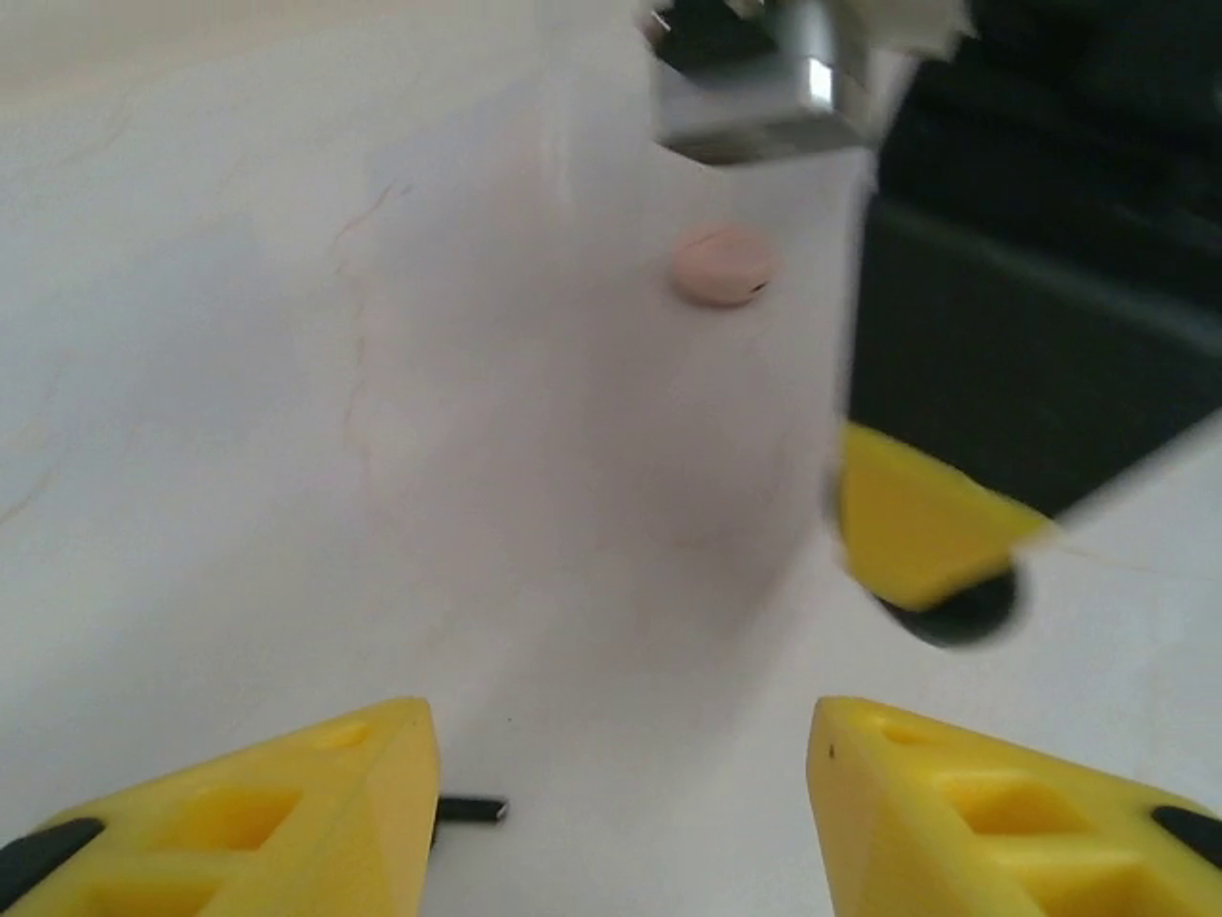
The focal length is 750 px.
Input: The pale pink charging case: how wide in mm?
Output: Roughly 49 millimeters.
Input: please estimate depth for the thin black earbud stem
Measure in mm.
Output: Roughly 192 millimeters.
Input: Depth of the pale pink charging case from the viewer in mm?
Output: Roughly 342 millimeters.
